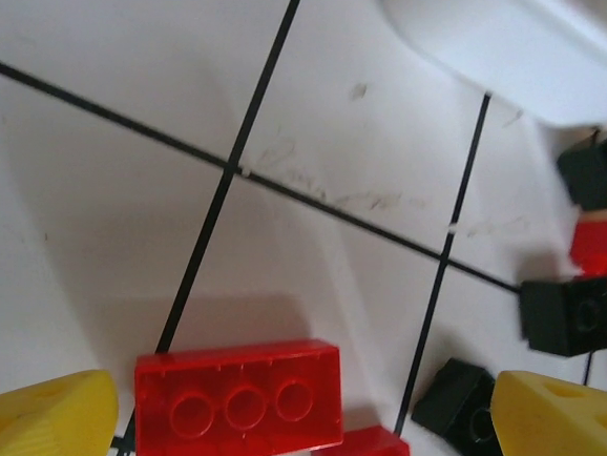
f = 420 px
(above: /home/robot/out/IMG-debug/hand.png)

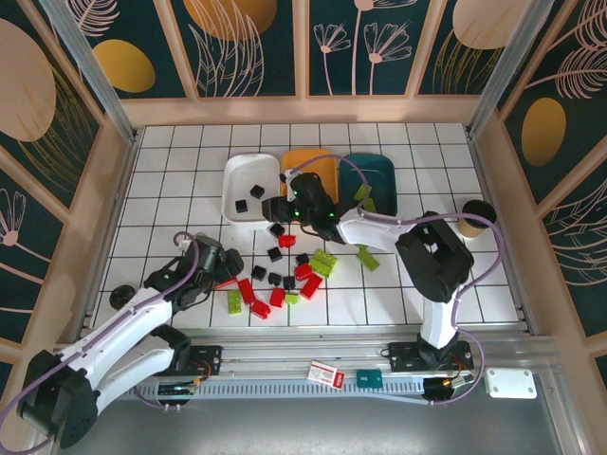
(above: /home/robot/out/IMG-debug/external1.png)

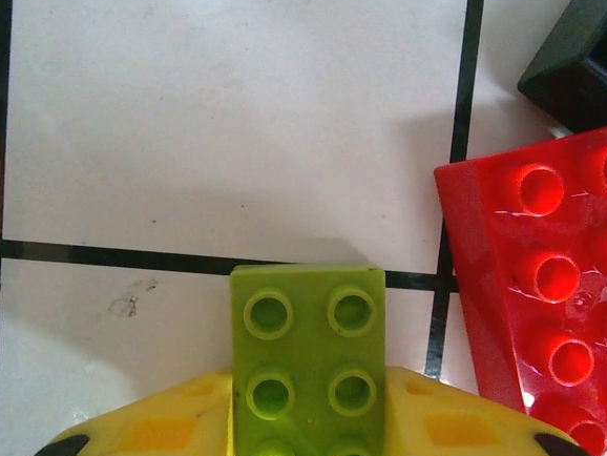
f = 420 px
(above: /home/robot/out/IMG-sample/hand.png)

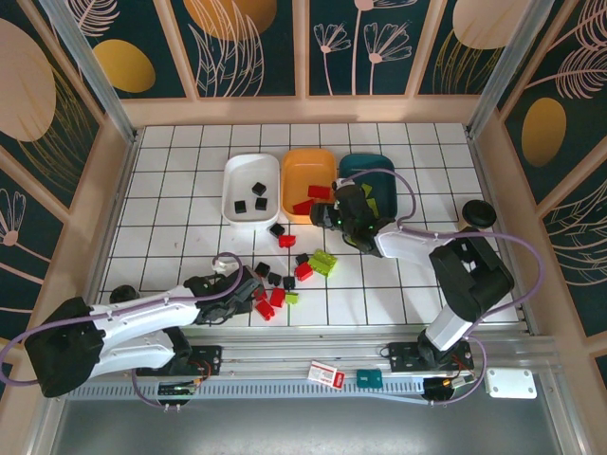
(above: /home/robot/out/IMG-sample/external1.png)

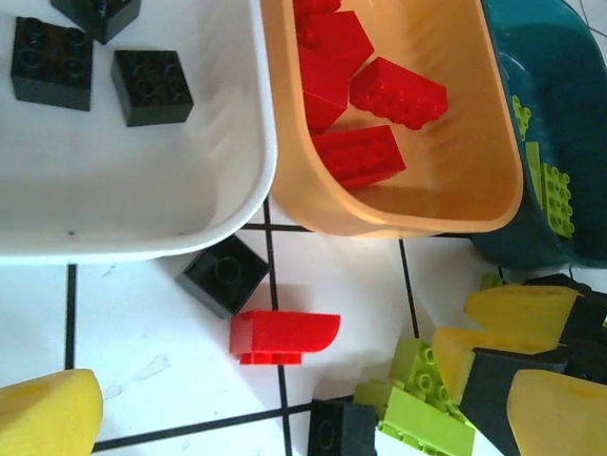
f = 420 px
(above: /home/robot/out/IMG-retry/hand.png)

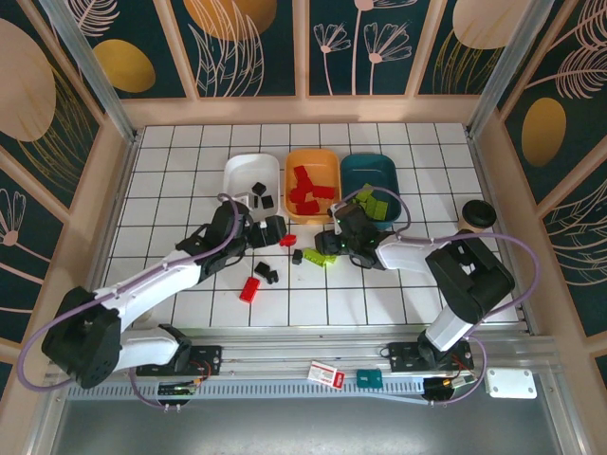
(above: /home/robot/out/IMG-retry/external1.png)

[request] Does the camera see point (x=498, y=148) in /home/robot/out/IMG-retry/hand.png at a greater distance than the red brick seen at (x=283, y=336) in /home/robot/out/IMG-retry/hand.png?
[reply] yes
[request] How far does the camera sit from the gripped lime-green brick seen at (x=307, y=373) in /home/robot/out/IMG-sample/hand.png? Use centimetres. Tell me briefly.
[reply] Depth: 8.1 centimeters.
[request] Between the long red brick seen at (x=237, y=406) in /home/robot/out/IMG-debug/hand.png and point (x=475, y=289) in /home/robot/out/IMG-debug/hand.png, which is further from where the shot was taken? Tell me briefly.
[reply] My answer is point (x=475, y=289) in /home/robot/out/IMG-debug/hand.png.
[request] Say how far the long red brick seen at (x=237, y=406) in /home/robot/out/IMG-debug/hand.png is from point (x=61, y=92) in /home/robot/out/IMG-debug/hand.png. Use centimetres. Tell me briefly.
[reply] Looks like 11.6 centimeters.
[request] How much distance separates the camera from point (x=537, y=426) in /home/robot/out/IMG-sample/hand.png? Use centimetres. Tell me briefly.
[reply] About 6.5 centimeters from the camera.
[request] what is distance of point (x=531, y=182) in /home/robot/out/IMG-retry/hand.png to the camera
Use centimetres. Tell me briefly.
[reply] The camera is 26.5 centimeters from point (x=531, y=182) in /home/robot/out/IMG-retry/hand.png.
